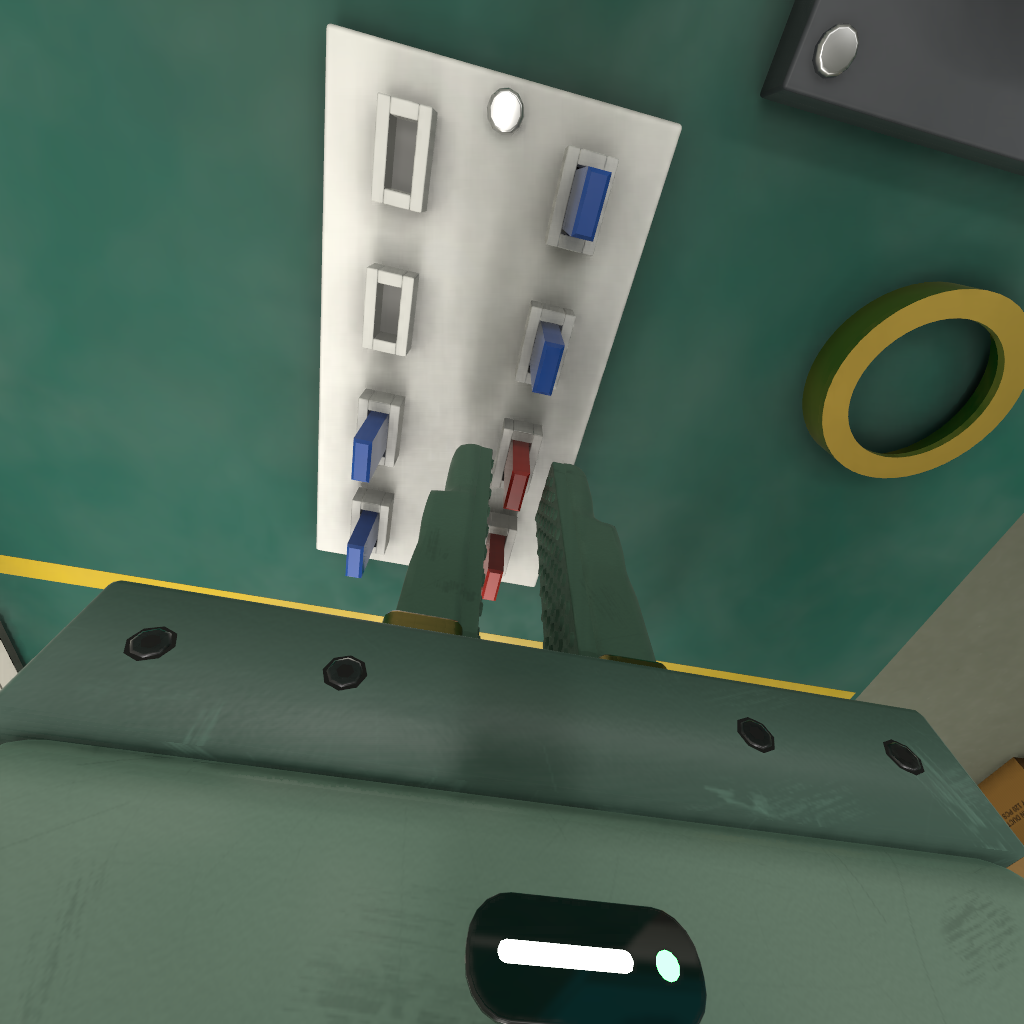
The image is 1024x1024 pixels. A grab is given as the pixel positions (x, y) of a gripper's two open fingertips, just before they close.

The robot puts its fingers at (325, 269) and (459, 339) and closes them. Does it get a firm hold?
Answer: Yes

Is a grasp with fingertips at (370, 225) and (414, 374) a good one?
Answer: No

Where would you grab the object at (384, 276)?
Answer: [[330, 291], [456, 322]]

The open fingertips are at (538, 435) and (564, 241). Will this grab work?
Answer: No

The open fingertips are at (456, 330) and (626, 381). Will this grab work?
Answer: Yes

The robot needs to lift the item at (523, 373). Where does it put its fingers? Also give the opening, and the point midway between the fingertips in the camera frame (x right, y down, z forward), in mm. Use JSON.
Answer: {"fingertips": [[483, 333], [605, 361]], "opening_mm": 35, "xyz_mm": [9, -46, 144]}

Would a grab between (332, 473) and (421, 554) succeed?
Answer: Yes

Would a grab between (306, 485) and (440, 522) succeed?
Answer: Yes

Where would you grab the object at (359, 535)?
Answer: [[320, 512], [422, 529]]

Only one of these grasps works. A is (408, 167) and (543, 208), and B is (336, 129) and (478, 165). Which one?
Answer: B

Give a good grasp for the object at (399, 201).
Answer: [[334, 137], [478, 175]]

